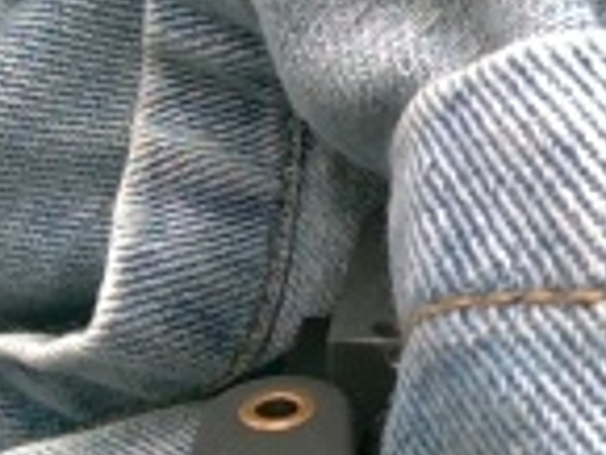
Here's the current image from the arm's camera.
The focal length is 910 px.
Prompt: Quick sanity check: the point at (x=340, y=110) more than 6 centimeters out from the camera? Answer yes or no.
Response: Yes.

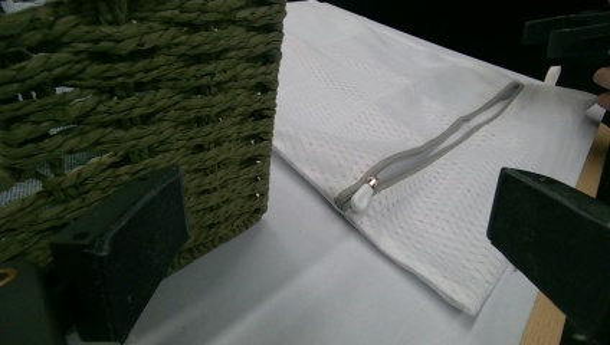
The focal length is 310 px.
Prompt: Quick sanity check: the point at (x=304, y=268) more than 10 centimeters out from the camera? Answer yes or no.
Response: Yes.

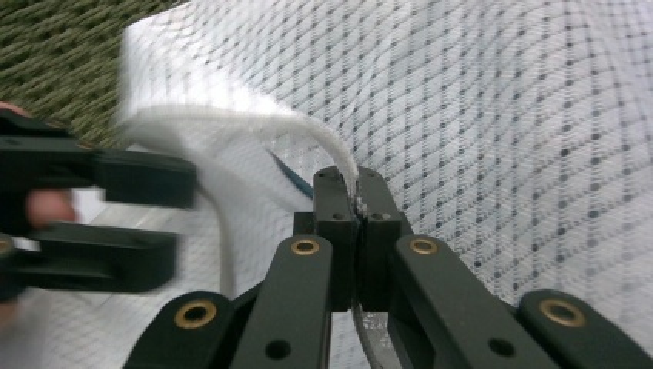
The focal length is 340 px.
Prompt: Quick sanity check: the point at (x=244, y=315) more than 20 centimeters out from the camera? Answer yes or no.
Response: No.

